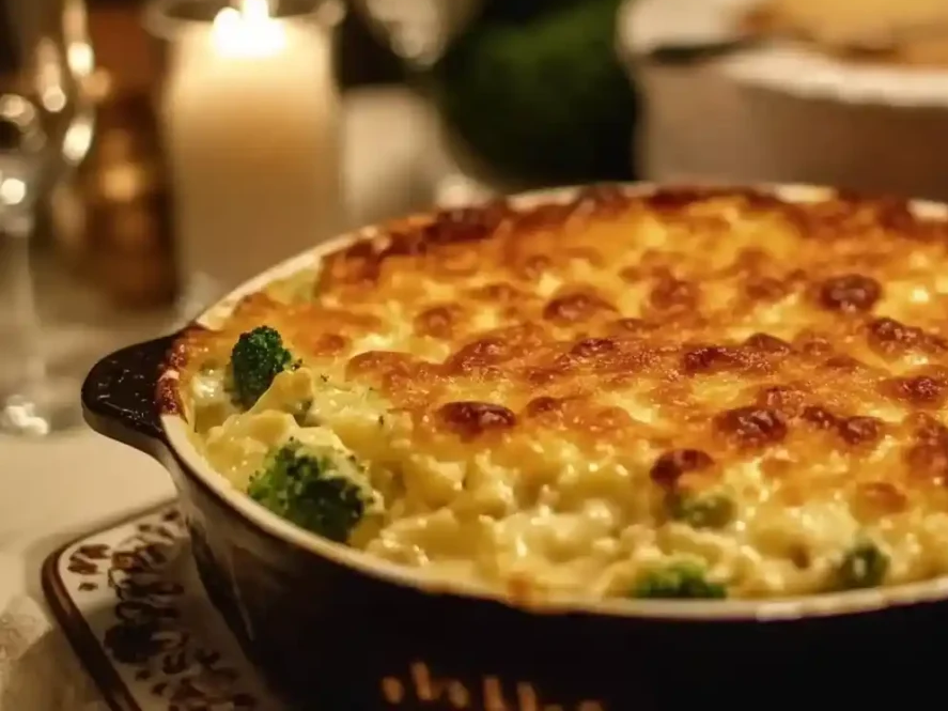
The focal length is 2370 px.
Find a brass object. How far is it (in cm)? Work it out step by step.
Position in the image: (120, 175)
Endpoints: (117, 9), (122, 304)
Span in pixels = sqrt((122 - 117)^2 + (304 - 9)^2) = 295 px
Physical span ≈ 10.9 cm
Distance from the camera = focal length * physical span / span in pixels = 2370 * 10.9 / 295 = 87.6 cm
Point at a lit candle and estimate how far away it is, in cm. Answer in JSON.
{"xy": [250, 137], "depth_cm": 85.8}
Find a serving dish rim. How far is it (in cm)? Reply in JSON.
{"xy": [615, 605], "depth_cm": 51.1}
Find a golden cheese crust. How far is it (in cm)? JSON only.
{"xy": [731, 388], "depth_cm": 59.9}
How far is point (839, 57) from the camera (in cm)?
82.5
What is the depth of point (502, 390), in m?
0.595
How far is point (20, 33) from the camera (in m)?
0.752
